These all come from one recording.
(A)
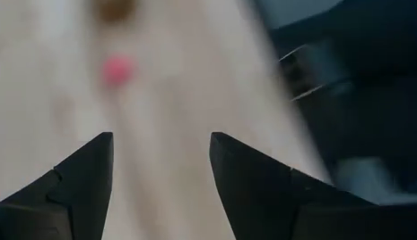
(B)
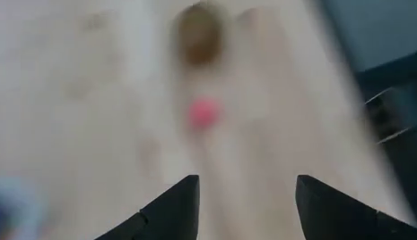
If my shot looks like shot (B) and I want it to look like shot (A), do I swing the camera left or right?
right
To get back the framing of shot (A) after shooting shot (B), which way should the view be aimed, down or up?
down
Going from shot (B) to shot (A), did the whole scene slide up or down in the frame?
up
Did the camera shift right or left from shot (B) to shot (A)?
right
